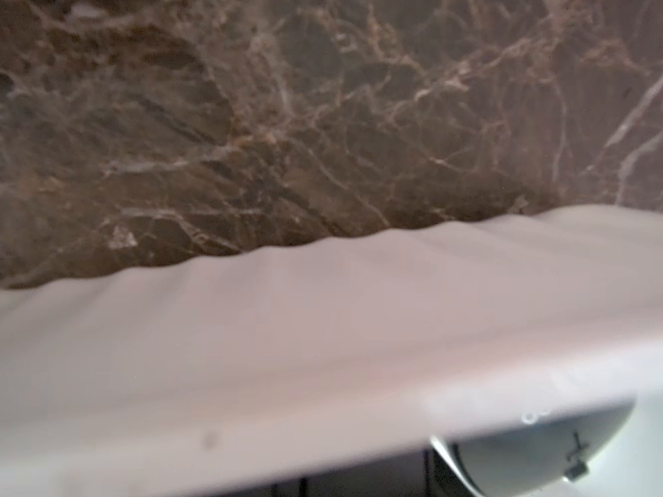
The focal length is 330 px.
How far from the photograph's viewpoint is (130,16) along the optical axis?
0.062 metres

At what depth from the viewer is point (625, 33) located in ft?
0.298

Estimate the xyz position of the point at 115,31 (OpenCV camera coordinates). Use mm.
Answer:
(-42, -40, 62)

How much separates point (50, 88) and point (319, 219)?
0.063 meters

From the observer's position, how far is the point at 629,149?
4.06 inches

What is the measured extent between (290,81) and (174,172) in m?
0.032

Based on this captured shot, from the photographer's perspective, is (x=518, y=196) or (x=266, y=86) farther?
(x=518, y=196)

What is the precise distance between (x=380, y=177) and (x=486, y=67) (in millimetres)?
33

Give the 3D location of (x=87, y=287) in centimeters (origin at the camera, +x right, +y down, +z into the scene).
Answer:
(-5.8, 0.9, 7.3)

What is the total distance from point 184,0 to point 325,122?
0.118 feet

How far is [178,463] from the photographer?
0.044 metres

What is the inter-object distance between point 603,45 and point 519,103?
0.075 ft

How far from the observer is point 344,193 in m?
0.086

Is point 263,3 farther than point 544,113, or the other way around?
point 544,113

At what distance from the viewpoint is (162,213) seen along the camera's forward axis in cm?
7.6

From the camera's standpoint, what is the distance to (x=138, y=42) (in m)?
0.064

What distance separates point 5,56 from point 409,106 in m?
0.085

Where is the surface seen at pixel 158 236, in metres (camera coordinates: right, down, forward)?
(-0.042, -0.003, 0.077)

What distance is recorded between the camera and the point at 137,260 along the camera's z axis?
7.8 cm

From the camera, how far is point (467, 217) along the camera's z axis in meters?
0.098

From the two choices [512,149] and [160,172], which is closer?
[160,172]
